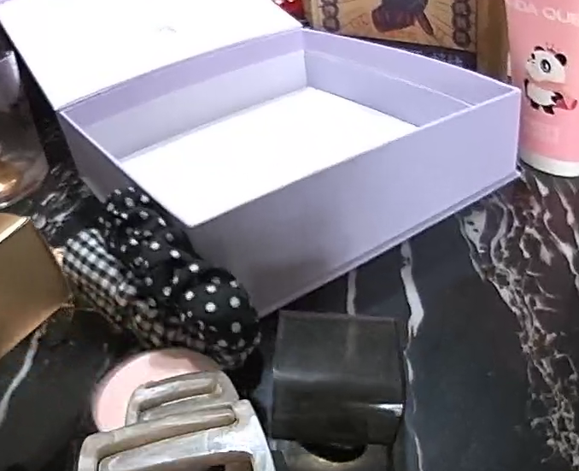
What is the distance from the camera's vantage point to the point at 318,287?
0.25 meters

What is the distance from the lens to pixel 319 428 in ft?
0.55

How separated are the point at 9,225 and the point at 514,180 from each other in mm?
285

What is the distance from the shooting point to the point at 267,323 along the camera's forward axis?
0.23 meters

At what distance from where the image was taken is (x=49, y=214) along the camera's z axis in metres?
0.34

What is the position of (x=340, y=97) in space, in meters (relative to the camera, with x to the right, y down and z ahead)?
(0.046, -0.117, 0.437)

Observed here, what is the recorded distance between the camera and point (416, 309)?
232 millimetres

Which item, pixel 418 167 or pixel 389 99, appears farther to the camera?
pixel 389 99

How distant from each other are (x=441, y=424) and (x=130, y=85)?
1.038 ft

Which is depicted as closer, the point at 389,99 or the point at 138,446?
the point at 138,446

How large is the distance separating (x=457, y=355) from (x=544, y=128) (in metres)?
0.18

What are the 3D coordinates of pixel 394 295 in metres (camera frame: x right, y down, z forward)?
(0.049, 0.026, 0.240)

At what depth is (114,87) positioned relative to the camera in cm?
36.8

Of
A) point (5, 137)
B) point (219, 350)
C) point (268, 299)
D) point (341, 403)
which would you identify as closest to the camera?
point (341, 403)

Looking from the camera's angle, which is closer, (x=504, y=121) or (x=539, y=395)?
(x=539, y=395)

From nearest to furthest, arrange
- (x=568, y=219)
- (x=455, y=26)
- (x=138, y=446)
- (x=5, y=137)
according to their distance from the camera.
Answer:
(x=138, y=446), (x=568, y=219), (x=5, y=137), (x=455, y=26)

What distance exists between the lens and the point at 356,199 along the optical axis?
0.24 meters

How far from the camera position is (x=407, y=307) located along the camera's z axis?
0.23 metres

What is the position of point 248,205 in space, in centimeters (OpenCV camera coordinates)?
(-1.6, -1.2, 20.7)

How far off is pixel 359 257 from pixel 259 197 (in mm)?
72

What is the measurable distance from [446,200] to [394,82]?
0.13m

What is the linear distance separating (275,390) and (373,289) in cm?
9.3

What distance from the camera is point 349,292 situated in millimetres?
244
